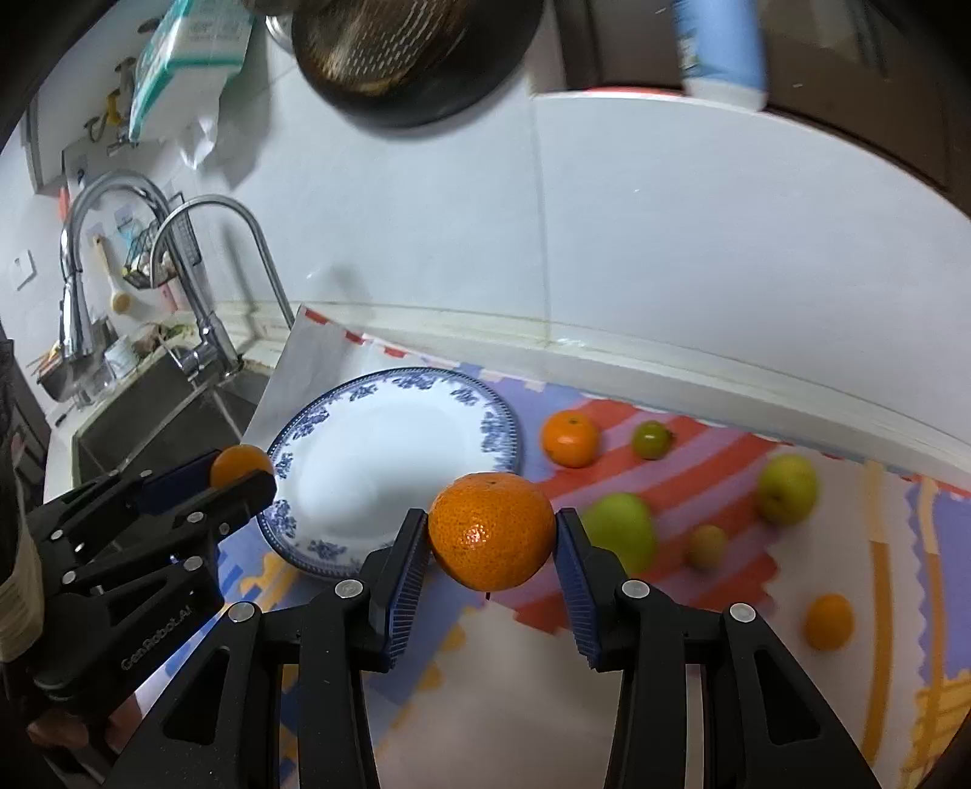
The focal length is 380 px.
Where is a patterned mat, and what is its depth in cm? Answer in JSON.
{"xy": [697, 437], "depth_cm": 26.2}
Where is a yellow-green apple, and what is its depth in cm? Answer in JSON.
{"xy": [786, 488], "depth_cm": 17.9}
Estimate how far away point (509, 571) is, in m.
0.103
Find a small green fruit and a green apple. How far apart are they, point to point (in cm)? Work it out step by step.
Small green fruit: pixel (651, 439), depth ≈ 25.1 cm
Green apple: pixel (619, 535), depth ≈ 17.7 cm
Gap across the image ≈ 6.6 cm
Depth gap = 25.1 − 17.7 = 7.4 cm
Distance = √(gap across the image² + depth gap²) = √(6.6² + 7.4²) = 9.9 cm
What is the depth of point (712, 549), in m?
0.182
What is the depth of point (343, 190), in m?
0.300
